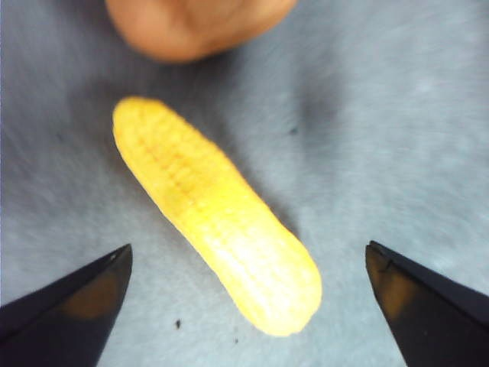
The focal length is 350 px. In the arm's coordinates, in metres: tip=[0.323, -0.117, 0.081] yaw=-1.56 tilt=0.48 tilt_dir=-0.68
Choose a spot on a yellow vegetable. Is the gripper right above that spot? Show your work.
Yellow vegetable: pixel (267, 271)
Spot straight below the gripper: (233, 244)
Offset right in the picture ≈ 0.016 m
Offset up in the picture ≈ -0.013 m
Picture right, in the arm's axes = (cos(yaw), sin(yaw)) = (cos(-1.56), sin(-1.56)) = (0.011, -1.000)
Picture up, in the arm's axes = (-sin(yaw), cos(yaw)) = (1.000, 0.011)
Move = offset right × picture right + offset up × picture up = 0.016 × (0.011, -1.000) + (-0.013) × (1.000, 0.011) = (-0.013, -0.016) m
New position = tip + move = (0.323, -0.117) + (-0.013, -0.016) = (0.310, -0.133) m
Distance to move = √((-0.013)² + (-0.016)²) = 0.021 m
Lined up (within 0.02 m)? 0.021 ≥ 0.02, so no
